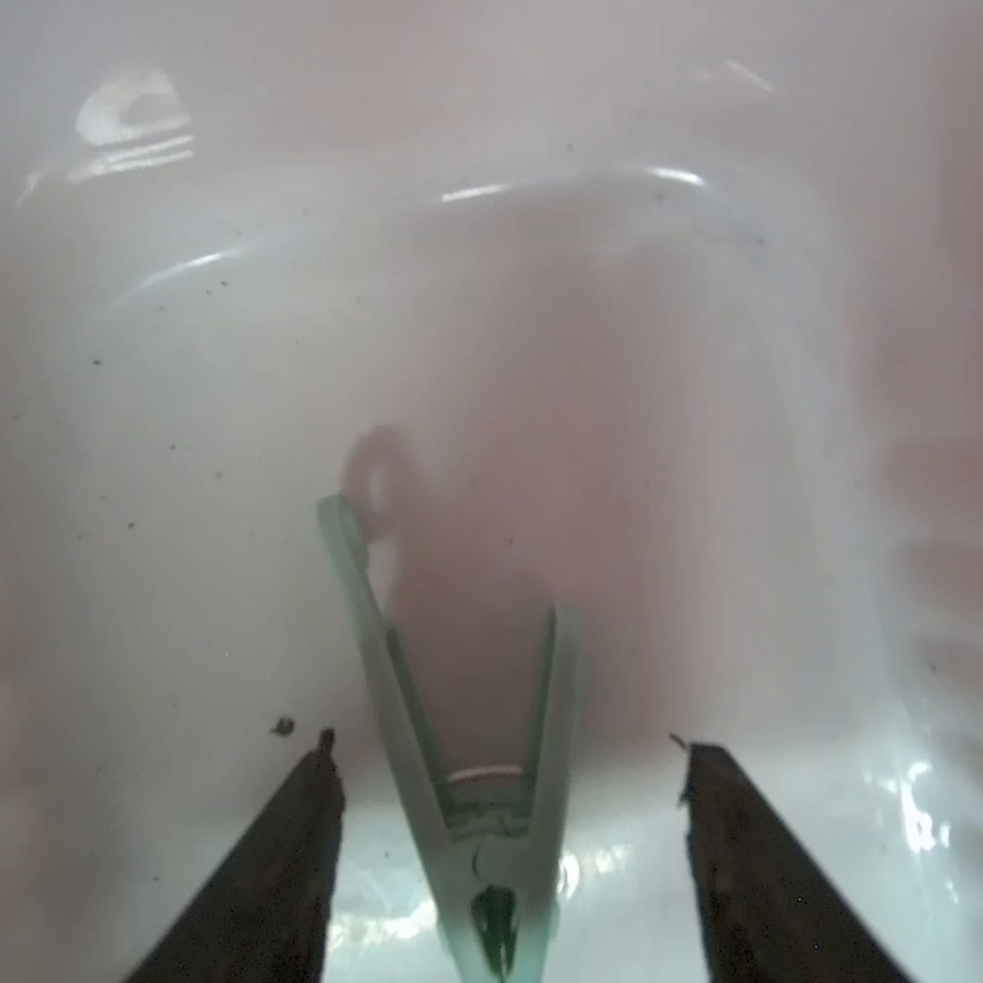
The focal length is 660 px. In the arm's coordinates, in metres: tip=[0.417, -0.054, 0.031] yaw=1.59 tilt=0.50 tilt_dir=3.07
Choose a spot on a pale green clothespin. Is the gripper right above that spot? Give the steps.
Pale green clothespin: at (392, 655)
Where the gripper would land: (505, 749)
Gap right in the picture ≈ -0.019 m
Gap up in the picture ≈ 0.014 m
Picture right, in the arm's axes = (cos(yaw), sin(yaw)) = (cos(1.59), sin(1.59)) = (-0.019, 1.000)
Picture up, in the arm's axes = (-sin(yaw), cos(yaw)) = (-1.000, -0.019)
Move = gap right × picture right + gap up × picture up = -0.019 × (-0.019, 1.000) + 0.014 × (-1.000, -0.019) = (-0.014, -0.019) m
New position = tip + move = (0.417, -0.054) + (-0.014, -0.019) = (0.403, -0.073) m
Length of the move = √((-0.014)² + (-0.019)²) = 0.024 m
Lined up (within 0.02 m)? 0.024 ≥ 0.02, so no
